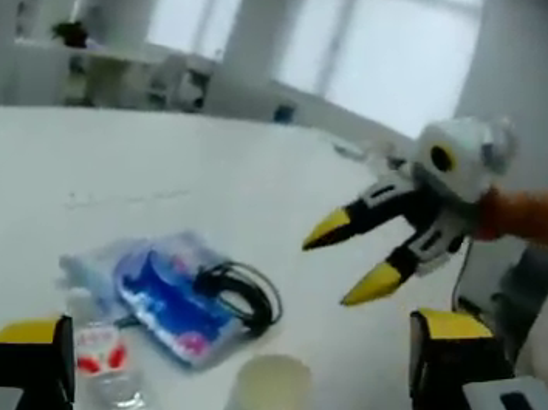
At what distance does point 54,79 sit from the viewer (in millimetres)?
1111

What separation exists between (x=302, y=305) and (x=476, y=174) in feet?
1.053

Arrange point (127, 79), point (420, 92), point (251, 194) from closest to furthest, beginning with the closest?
point (251, 194)
point (420, 92)
point (127, 79)

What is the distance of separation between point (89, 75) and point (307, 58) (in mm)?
2891

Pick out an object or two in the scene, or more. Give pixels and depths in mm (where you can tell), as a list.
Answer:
- upright paper cup [268,395]: 224 mm
- coiled black cable [240,290]
- blue-and-pink plastic packet [158,293]: 354 mm
- white table [0,200]: 391 mm
- clear bottle [113,396]

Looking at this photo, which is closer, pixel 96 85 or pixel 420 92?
pixel 420 92

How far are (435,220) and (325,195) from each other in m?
0.702

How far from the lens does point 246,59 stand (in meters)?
3.075

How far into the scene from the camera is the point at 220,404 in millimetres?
281

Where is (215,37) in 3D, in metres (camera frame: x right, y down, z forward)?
(-0.607, -1.837, 3.256)

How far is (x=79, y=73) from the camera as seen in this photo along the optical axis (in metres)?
3.955

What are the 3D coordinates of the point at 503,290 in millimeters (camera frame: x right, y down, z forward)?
(1599, 609, 1814)

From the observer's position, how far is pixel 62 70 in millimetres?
1116

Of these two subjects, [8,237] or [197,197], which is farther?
[197,197]

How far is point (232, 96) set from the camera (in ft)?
6.514

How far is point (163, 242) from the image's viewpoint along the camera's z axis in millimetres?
465

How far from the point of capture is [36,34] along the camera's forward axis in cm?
376.0

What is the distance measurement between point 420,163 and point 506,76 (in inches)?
95.55
